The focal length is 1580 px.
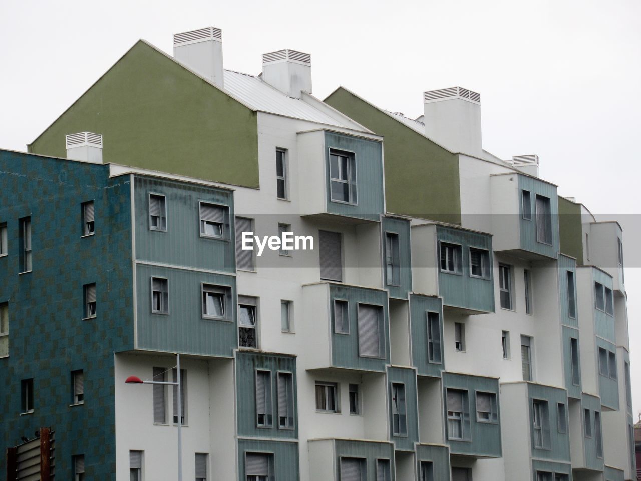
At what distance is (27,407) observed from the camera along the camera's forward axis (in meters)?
61.7

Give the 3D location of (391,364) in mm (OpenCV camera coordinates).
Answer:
(3136, 5446, 69250)

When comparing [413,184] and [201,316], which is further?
[413,184]

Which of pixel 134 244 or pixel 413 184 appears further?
pixel 413 184

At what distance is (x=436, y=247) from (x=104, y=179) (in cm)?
1833

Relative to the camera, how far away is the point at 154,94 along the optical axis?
69812 mm

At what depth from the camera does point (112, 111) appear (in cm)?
7119

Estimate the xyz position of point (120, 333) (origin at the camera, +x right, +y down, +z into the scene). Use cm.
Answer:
(-742, 344, 5844)

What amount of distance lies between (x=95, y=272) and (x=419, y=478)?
1826 centimetres

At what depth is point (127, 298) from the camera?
58.5 m

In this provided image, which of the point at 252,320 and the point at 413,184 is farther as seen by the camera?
the point at 413,184

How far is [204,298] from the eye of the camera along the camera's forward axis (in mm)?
61250

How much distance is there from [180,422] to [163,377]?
284cm

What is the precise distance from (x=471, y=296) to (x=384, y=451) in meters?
10.4

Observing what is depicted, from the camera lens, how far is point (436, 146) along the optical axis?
7631 cm

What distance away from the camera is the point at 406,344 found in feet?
230

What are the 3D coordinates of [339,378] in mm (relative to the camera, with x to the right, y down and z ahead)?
(804, 5883, 67438)

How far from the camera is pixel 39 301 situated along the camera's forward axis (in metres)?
62.0

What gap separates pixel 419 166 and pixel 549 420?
45.8 ft

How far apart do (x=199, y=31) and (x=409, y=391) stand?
19.0m

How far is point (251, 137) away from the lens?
66.1 metres
